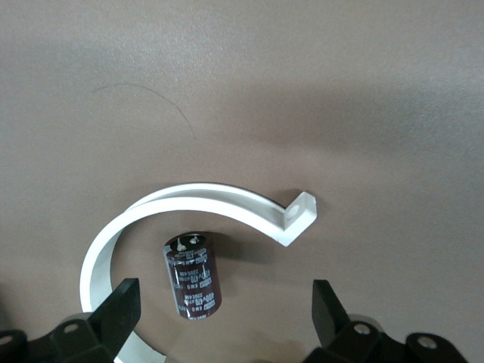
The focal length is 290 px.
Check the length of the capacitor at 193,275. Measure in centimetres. 5.3 cm.
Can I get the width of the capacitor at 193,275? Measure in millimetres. 28 mm.
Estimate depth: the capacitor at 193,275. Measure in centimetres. 17.0 cm.
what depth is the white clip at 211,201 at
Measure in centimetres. 15.7 cm.
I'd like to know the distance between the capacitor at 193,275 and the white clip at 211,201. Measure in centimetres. 4.7 cm.
